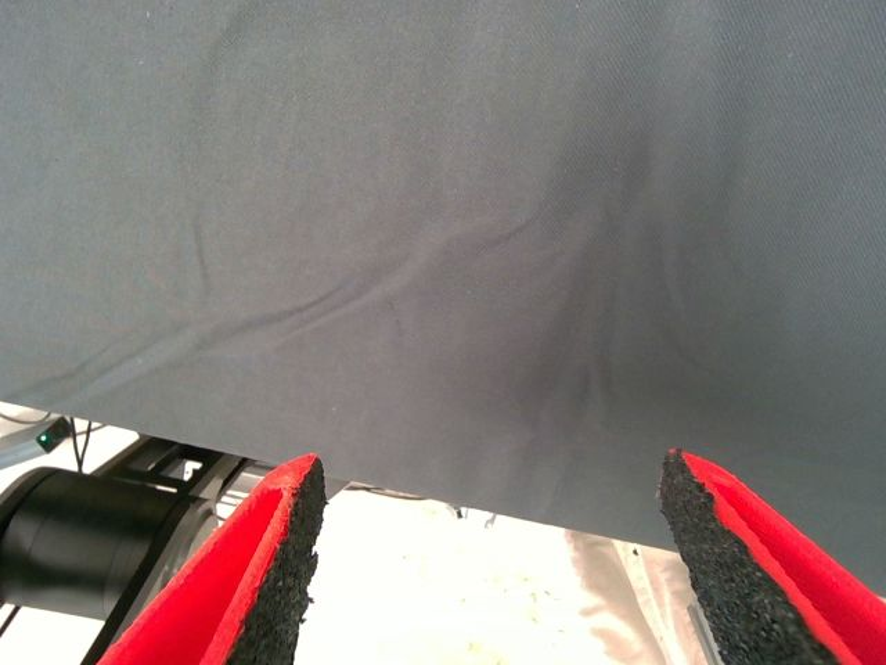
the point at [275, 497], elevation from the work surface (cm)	12.8
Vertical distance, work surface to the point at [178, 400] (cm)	0.0
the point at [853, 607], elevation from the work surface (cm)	14.6
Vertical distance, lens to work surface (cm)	19.2
